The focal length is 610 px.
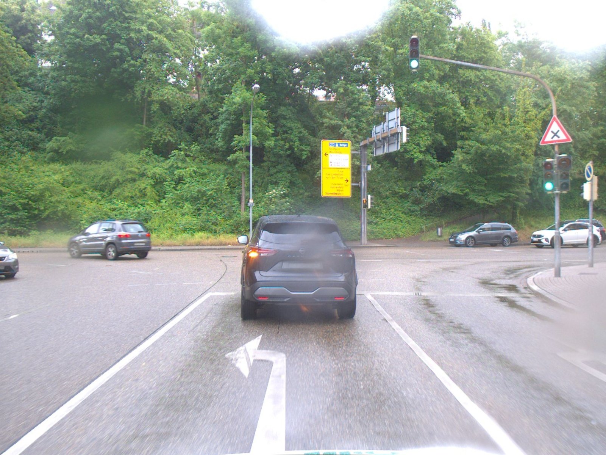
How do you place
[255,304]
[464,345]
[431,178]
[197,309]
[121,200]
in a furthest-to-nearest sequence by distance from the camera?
[431,178]
[121,200]
[197,309]
[255,304]
[464,345]

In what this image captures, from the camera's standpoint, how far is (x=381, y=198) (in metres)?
48.2

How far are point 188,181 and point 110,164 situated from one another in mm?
10836

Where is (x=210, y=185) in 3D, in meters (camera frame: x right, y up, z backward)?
(-6.68, 2.89, -44.19)

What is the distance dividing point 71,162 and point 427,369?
4879 cm

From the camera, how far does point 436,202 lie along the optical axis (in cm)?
4779

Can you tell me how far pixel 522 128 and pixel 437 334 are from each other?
40264mm

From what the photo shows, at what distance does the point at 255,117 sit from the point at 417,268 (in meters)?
23.4

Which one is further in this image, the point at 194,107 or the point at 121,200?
the point at 194,107

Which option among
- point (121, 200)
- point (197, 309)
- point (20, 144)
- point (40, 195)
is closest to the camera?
point (197, 309)

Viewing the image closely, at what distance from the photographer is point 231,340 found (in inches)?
329

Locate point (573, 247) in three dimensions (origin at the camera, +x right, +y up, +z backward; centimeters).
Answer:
(1666, -115, -3717)

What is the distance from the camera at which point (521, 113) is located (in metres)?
45.4

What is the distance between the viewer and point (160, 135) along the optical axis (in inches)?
1975

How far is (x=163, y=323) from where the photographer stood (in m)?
9.61

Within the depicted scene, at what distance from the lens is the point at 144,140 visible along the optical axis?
5057 centimetres

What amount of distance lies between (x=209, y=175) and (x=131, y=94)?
14000mm

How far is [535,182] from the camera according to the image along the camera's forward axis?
154ft

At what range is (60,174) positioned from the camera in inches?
1801

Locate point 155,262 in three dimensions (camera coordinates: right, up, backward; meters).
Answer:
(-6.08, -1.40, -25.40)

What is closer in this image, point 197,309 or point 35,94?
point 197,309

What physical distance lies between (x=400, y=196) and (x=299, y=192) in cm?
810

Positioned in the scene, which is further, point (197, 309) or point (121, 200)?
point (121, 200)
